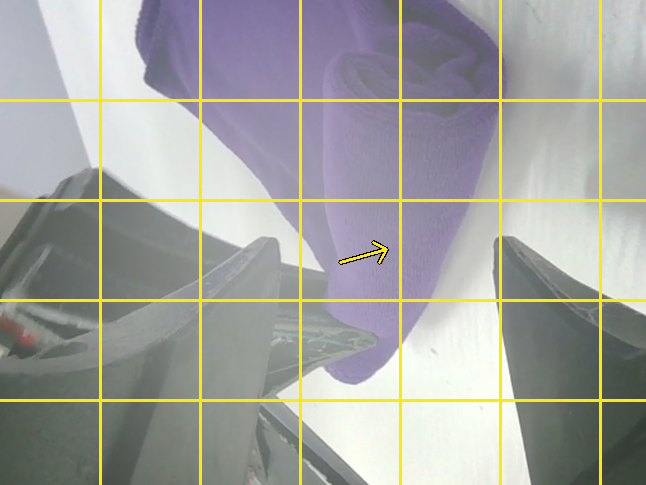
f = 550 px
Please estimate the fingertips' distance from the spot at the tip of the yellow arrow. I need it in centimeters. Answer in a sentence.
The separation between the fingertips and the spot at the tip of the yellow arrow measures 3.1 centimetres.
